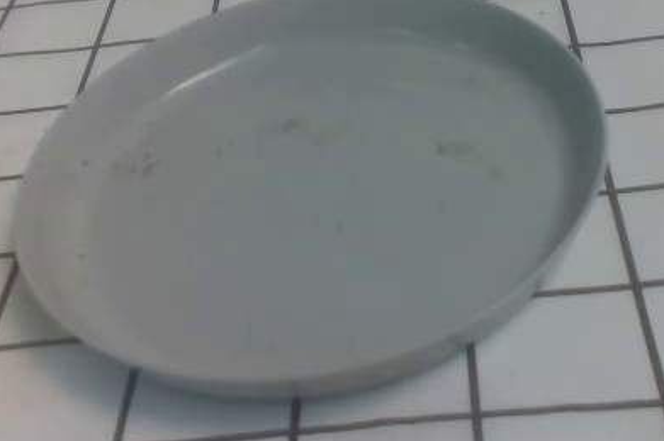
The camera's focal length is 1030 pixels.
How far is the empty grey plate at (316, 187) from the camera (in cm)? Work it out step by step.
True size ≈ 19.7 cm
Opposite edges: (12, 232), (606, 154)
Apparent size = sqrt((606 - 12)^2 + (232 - 154)^2) = 599 px
Depth = focal length * true size / apparent size = 1030 * 19.7 / 599 = 33.9 cm
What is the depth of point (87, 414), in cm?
30.9
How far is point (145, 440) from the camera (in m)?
0.30
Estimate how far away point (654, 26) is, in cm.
42.5
